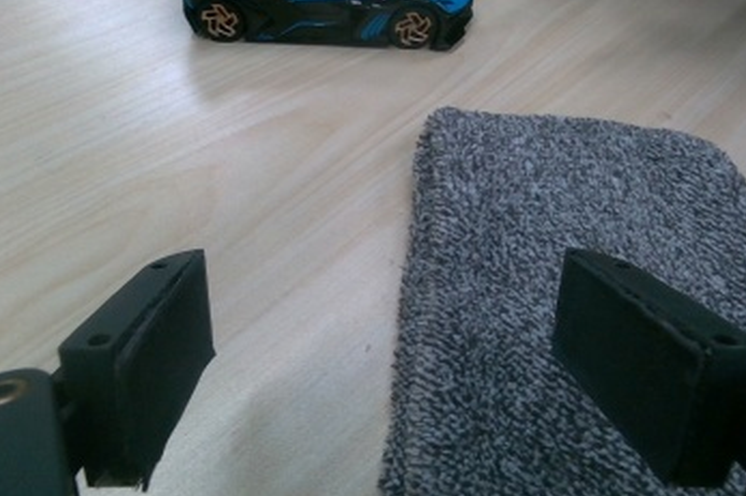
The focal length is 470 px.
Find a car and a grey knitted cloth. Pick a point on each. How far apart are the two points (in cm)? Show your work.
Car: pixel (409, 18), depth: about 21.5 cm
Grey knitted cloth: pixel (536, 185), depth: about 15.3 cm
Gap across the image: about 9.2 cm
Depth gap = 21.5 - 15.3 = 6.2 cm
Total distance = sqrt(gap across the image^2 + depth gap^2) = sqrt(9.2^2 + 6.2^2) = 11.1 cm
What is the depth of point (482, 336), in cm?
12.1
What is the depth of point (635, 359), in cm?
7.3
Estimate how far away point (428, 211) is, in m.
0.154
